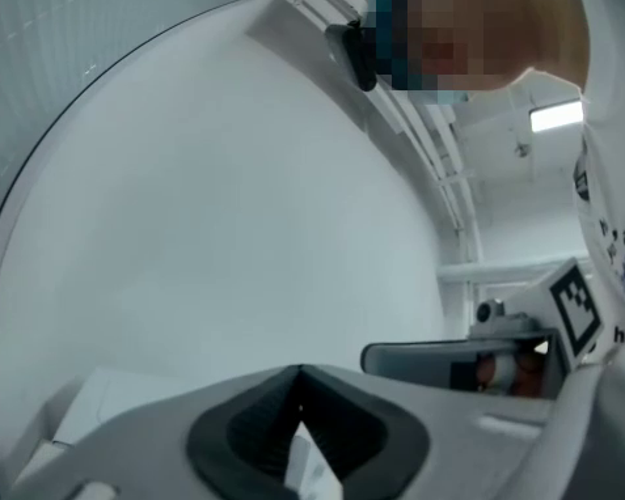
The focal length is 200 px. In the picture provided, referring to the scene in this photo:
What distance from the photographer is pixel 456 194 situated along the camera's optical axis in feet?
8.19

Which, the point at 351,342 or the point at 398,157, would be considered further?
the point at 398,157

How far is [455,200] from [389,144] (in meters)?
1.25

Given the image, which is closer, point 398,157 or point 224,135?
point 224,135

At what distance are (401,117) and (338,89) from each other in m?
0.62

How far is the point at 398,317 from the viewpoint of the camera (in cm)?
156.9

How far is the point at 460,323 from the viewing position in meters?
2.54

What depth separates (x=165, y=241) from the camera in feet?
1.71

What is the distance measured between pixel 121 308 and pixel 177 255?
232 millimetres

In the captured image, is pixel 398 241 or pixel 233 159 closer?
pixel 233 159

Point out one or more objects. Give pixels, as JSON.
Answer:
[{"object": "white box", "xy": [114, 402]}]

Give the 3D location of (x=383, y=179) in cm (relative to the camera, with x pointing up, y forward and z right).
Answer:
(64.0, 174.6, 64.7)

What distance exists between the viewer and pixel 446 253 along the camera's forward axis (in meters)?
3.02

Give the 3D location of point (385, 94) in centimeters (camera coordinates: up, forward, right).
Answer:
(133.8, 146.2, 65.3)

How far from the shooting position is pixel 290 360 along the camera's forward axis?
774 mm

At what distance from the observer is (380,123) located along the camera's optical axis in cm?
209.6

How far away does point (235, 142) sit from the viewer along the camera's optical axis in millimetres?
767

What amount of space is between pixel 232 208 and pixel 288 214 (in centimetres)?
27.6
